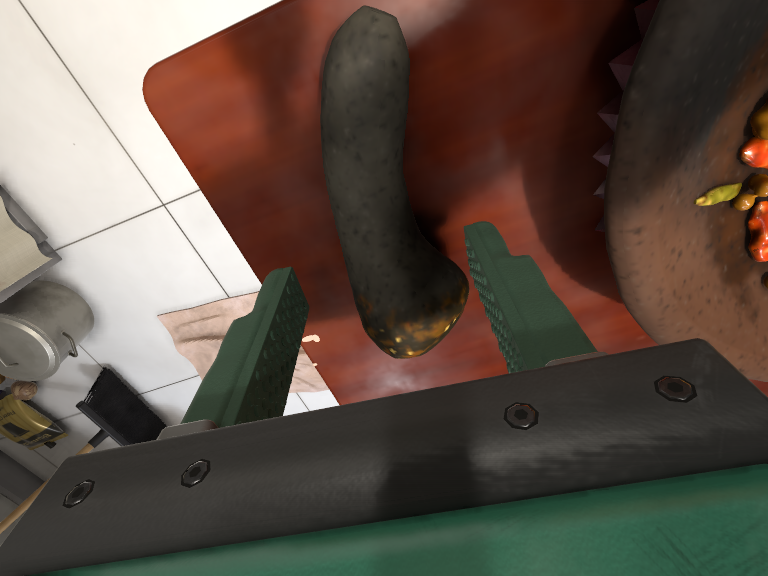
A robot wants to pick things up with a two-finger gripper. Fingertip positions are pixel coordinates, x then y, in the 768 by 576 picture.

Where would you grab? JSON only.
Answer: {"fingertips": [[311, 213], [434, 174]]}

